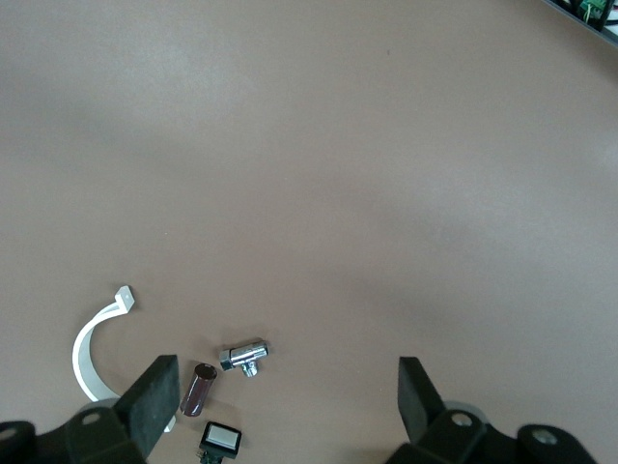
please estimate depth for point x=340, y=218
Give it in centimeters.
About 43.8 cm from the camera.
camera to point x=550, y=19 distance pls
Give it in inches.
About 15.3 in.
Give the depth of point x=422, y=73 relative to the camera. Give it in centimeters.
Looks like 39.9 cm.
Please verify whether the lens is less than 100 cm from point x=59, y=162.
yep
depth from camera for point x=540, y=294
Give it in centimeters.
Maybe 47.1 cm.
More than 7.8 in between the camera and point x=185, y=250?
yep
